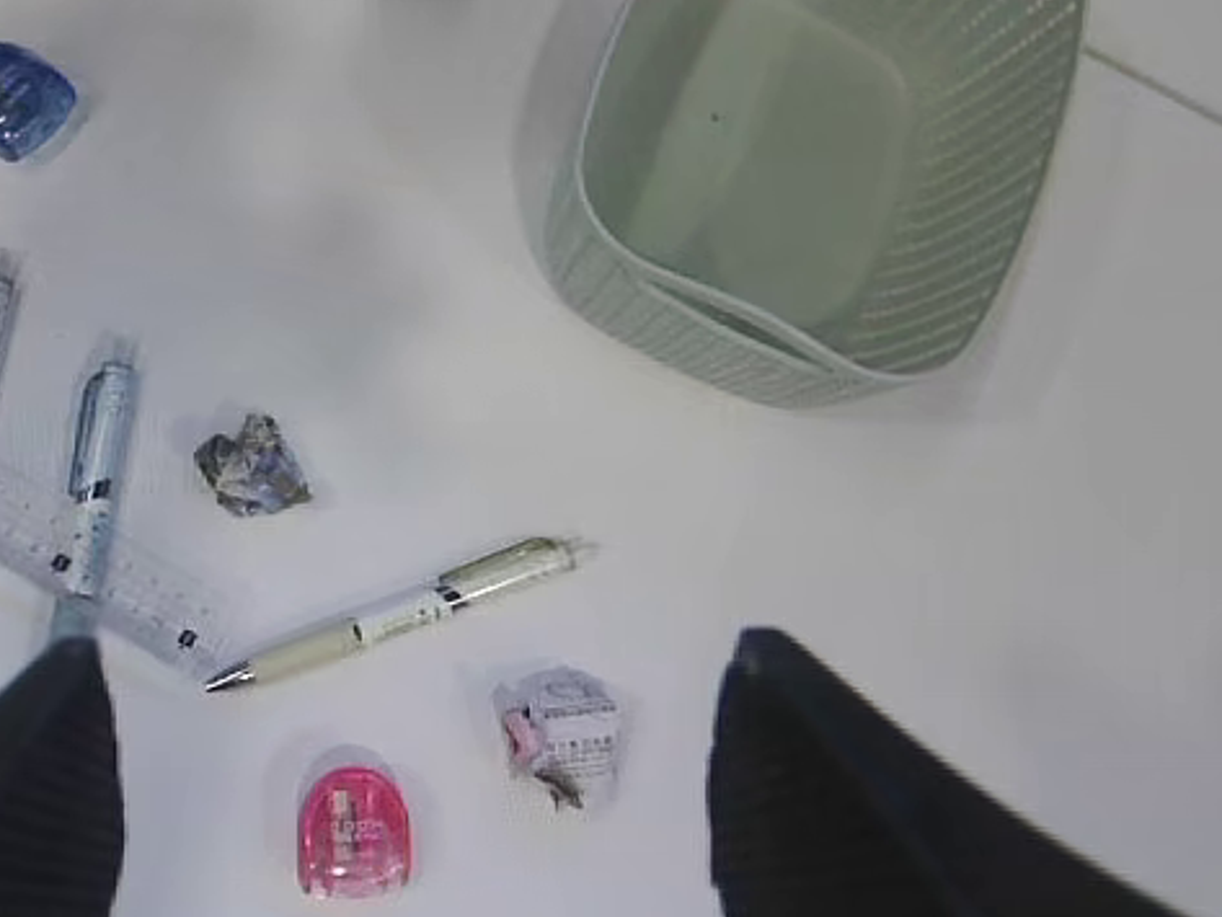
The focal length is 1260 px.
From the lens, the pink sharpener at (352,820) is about 416mm away.
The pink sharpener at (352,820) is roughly 36mm across.
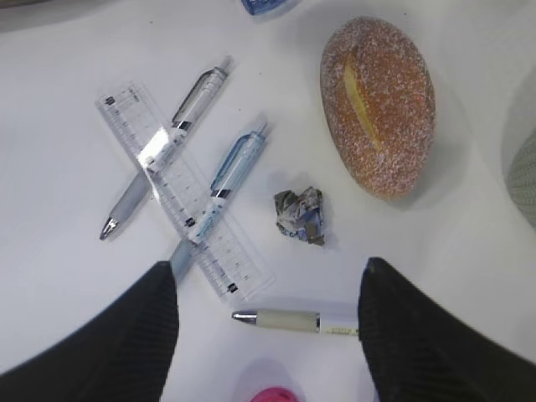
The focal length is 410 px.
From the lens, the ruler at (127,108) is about 286mm away.
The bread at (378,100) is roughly 61mm across.
